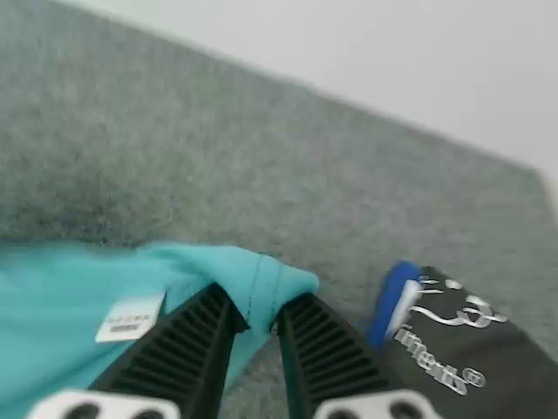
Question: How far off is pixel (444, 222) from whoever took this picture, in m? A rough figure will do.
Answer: 0.46 meters

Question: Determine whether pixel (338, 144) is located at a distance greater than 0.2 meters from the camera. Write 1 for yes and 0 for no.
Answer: 1

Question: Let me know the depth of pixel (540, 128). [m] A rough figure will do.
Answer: 0.53 meters

